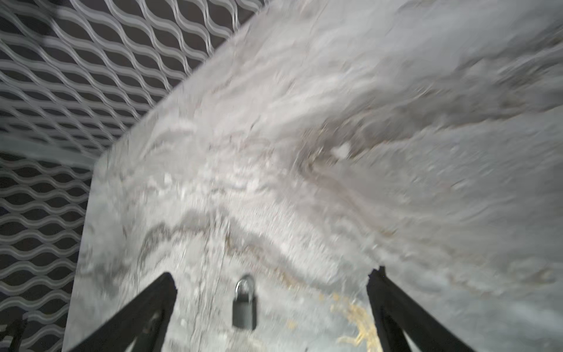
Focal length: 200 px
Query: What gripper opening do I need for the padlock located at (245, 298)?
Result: 0.03 metres.
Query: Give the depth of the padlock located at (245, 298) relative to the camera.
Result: 0.25 metres.
